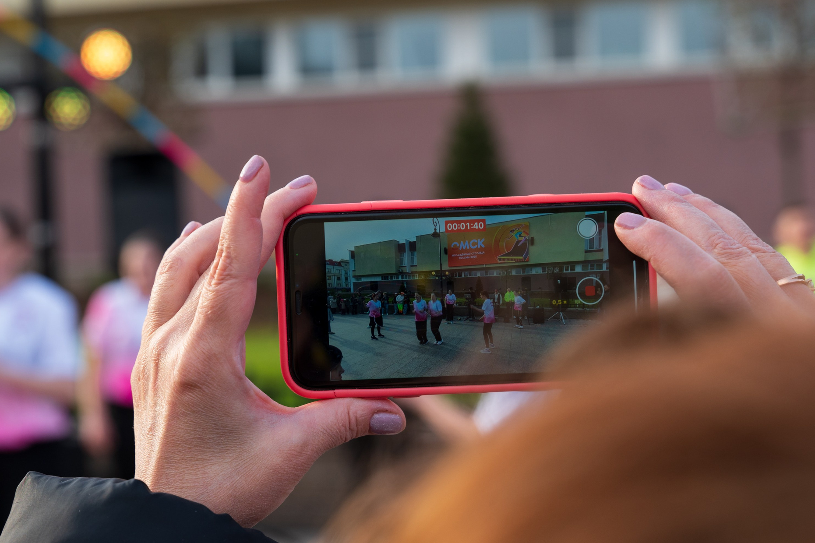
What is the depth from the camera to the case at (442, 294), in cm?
65.8
